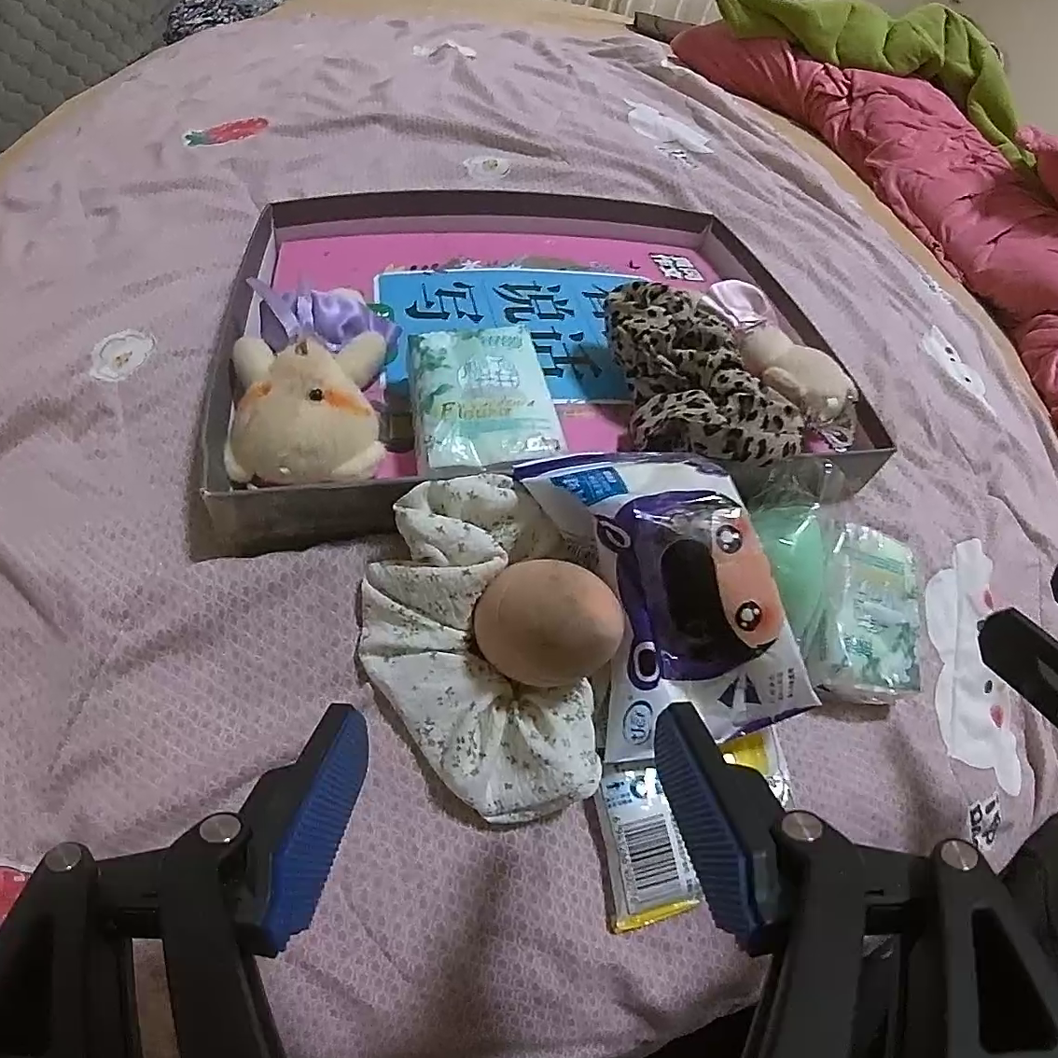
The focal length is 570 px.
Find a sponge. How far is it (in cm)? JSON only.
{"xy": [544, 620], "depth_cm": 15.9}
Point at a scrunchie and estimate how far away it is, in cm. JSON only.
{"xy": [466, 696], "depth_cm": 17.3}
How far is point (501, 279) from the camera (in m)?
0.295
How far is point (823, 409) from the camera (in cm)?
23.5
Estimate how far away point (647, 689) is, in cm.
16.8
